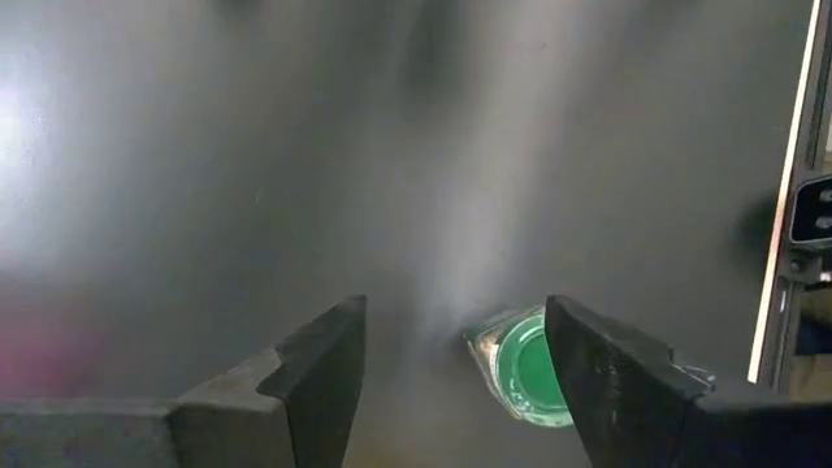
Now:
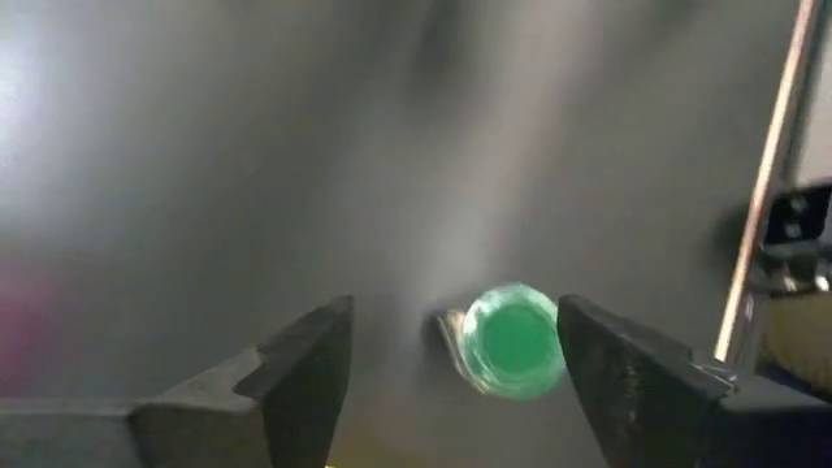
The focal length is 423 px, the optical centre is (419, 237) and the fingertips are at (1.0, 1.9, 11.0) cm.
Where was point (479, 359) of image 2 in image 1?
[512, 387]
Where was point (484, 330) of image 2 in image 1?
[516, 361]
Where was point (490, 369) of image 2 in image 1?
[525, 398]
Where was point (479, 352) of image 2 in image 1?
[513, 382]
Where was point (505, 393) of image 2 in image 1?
[540, 421]
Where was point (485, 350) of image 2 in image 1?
[520, 380]
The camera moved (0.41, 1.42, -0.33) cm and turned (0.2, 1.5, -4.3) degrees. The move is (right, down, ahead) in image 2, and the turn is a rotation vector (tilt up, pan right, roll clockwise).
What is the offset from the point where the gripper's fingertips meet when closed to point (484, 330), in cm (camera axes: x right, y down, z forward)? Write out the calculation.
In image 1: (516, 361)
Lens distortion: small
With the camera's turn undone = (516, 361) rotated by (-0.2, -1.5, 4.3) degrees = (495, 368)
Disparity in y = 368 - 330 = 38 px
Pixels from centre = 368 - 237 = 131 px
Depth = (focal length × move down - pixels from centre × move ahead) / disparity = (423 × 1.42 - 131 × (-0.33)) / 38 = (600.66 - (-43.23)) / 38 = 643.89 / 38 = 16.9 cm
Right of the camera = (x - centre x) × depth / focal length = (484 - 419) × 16.9 / 423 = 2.6 cm
Down from the camera = (y - centre y) × depth / focal length = (330 - 237) × 16.9 / 423 = 3.7 cm
Offset = (right, down, depth) - fingertips = (2.6, 3.7, 16.9) - (1.0, 1.9, 11.0) = (1.6, 1.8, 5.9) cm
Between the fingers? no
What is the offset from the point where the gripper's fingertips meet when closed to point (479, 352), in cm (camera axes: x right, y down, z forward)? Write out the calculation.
In image 1: (513, 382)
Lens distortion: small
With the camera's turn undone = (513, 382) rotated by (-0.2, -1.5, 4.3) degrees = (490, 389)
Disparity in y = 389 - 352 = 37 px
Pixels from centre = 389 - 237 = 152 px
Depth = (focal length × move down - pixels from centre × move ahead) / disparity = (423 × 1.42 - 152 × (-0.33)) / 37 = (600.66 - (-50.16)) / 37 = 650.82 / 37 = 17.6 cm
Right of the camera = (x - centre x) × depth / focal length = (479 - 419) × 17.6 / 423 = 2.5 cm
Down from the camera = (y - centre y) × depth / focal length = (352 - 237) × 17.6 / 423 = 4.8 cm
Offset = (right, down, depth) - fingertips = (2.5, 4.8, 17.6) - (1.0, 1.9, 11.0) = (1.5, 2.9, 6.6) cm
Between the fingers? no
